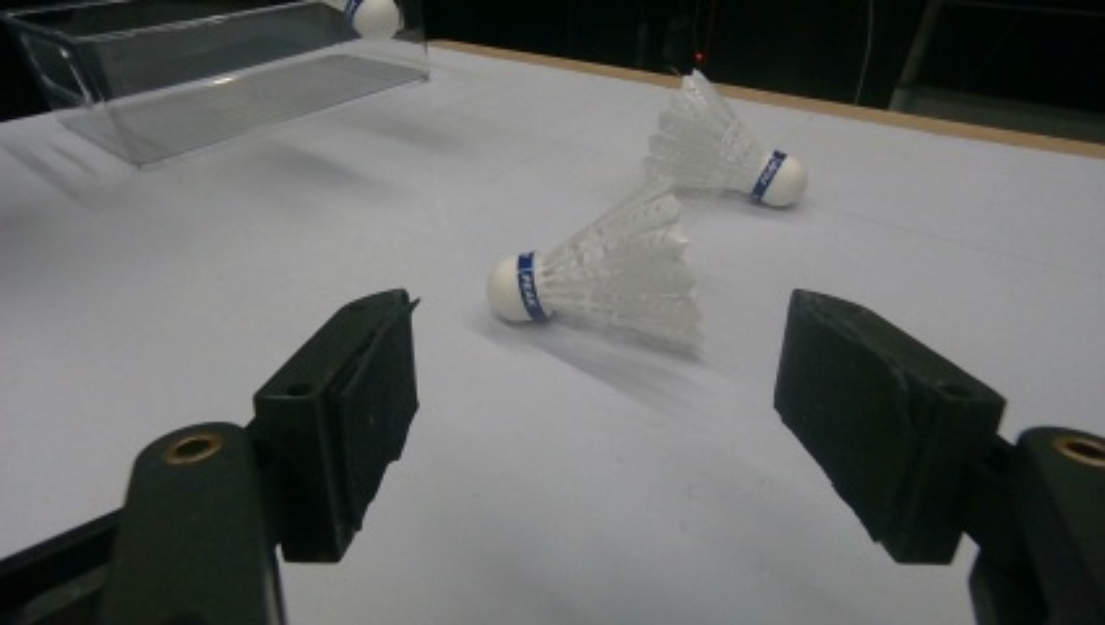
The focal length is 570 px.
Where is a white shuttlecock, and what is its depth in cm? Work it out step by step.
Position in the image: (707, 154)
Opposite edges: (662, 112), (763, 202)
Size in pixels = sqrt((763 - 662)**2 + (202 - 112)**2) = 135 px
True size ~ 6.9 cm
Depth = focal length * true size / size in pixels = 570 * 6.9 / 135 = 29.1 cm
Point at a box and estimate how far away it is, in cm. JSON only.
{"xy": [168, 74], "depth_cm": 34.6}
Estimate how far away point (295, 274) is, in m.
0.256
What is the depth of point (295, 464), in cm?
6.6
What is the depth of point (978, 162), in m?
0.333
